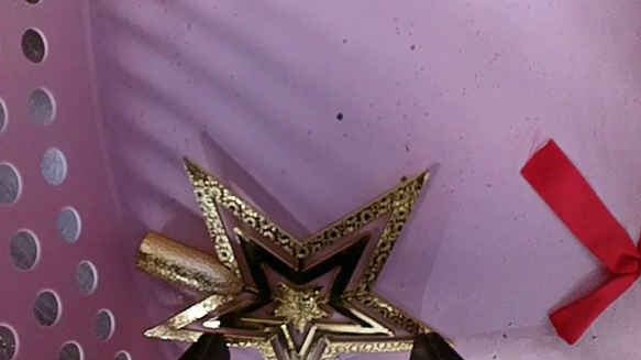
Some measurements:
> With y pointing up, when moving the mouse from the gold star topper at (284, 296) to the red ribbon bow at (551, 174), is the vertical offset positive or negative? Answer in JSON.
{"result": "positive"}
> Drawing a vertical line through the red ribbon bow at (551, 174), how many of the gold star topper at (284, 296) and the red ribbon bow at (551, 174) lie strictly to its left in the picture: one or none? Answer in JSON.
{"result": "one"}
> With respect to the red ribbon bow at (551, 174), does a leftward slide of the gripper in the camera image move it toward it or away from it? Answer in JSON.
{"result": "away from it"}
